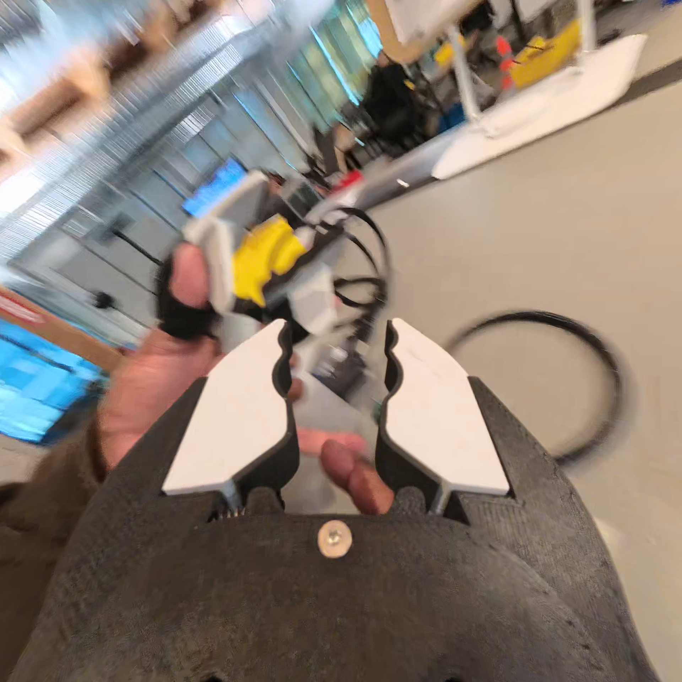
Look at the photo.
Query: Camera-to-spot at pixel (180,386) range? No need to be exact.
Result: 19 centimeters
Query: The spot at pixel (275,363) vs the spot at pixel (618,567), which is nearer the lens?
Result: the spot at pixel (275,363)
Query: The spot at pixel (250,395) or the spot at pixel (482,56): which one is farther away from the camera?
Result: the spot at pixel (482,56)
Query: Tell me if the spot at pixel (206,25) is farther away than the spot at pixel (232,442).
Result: yes
